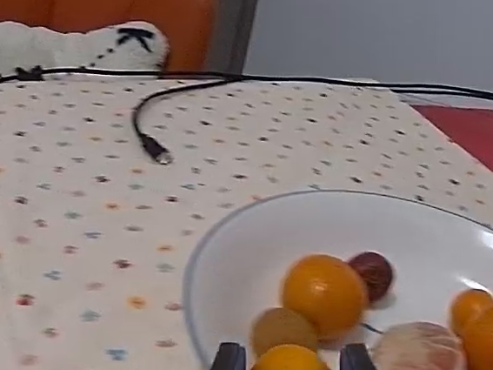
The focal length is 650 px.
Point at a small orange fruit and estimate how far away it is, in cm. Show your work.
Position in the image: (324, 290)
Opposite edges: (292, 266), (358, 320)
Size in pixels = sqrt((358 - 292)^2 + (320 - 266)^2) = 85 px
Actual size ≈ 3.8 cm
Distance = focal length * actual size / size in pixels = 650 * 3.8 / 85 = 29.1 cm
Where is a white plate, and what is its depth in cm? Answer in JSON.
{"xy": [440, 254], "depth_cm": 35.0}
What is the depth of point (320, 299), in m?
0.276
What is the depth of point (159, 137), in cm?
45.6
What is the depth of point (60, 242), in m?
0.320
